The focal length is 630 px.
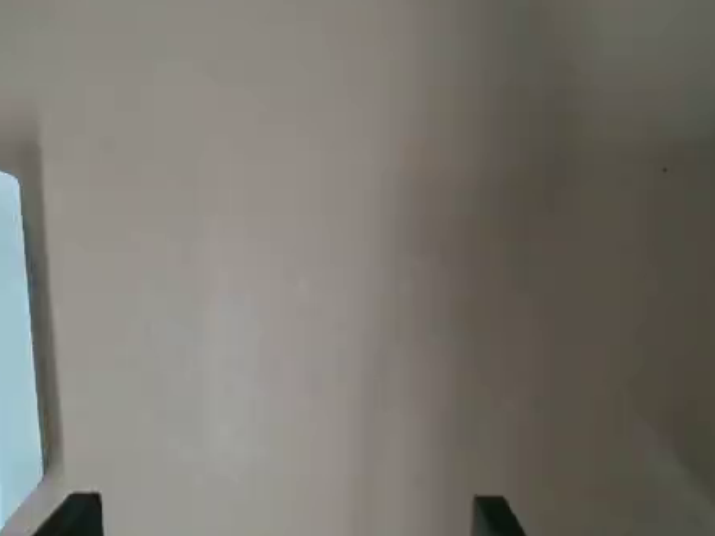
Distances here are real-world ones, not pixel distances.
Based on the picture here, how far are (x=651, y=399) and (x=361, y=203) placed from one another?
0.34 m

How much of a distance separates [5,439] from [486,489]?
1.483 feet

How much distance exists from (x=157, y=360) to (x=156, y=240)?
0.12 metres

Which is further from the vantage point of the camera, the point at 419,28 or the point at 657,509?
the point at 657,509

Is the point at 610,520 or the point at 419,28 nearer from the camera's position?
the point at 419,28

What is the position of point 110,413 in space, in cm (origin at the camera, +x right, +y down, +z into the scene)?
(-24.4, 14.4, 60.0)

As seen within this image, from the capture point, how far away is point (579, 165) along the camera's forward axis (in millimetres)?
594

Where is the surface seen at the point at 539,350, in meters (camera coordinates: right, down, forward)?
(0.173, 0.079, 0.605)

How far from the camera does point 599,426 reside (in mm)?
612

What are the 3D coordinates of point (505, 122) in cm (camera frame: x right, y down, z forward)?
(13.5, -13.3, 58.9)

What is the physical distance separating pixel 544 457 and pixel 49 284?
510mm

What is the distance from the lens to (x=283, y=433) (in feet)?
1.99

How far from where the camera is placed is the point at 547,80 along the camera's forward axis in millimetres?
587

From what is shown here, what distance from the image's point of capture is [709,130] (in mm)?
593

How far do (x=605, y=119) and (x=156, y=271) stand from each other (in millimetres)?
441

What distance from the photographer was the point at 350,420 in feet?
1.99

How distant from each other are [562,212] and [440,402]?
212 mm

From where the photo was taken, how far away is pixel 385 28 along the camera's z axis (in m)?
0.58

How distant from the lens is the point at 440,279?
59.8 cm

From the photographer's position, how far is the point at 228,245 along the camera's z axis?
1.940 feet
